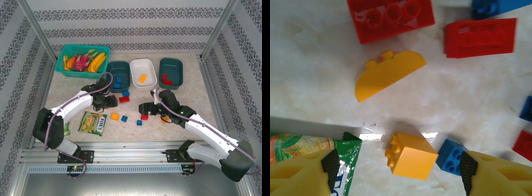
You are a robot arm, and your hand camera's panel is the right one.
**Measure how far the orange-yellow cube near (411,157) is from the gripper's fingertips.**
~6.3 centimetres

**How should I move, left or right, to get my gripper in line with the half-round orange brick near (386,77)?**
Left

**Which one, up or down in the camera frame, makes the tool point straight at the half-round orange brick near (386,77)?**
Up

